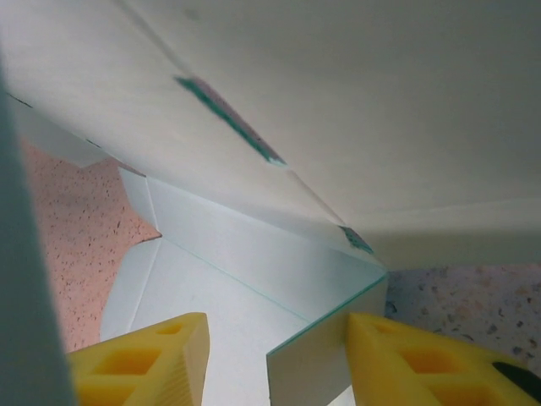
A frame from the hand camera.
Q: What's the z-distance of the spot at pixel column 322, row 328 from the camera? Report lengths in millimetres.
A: ~88 millimetres
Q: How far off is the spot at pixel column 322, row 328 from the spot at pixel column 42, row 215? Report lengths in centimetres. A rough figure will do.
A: ~36 centimetres
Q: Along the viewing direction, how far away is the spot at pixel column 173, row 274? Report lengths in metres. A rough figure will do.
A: ~0.20 metres
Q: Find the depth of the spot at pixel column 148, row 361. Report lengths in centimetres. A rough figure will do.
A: ~7 centimetres
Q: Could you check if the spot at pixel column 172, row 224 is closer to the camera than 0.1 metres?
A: nope
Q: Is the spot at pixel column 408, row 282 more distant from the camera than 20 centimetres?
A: nope
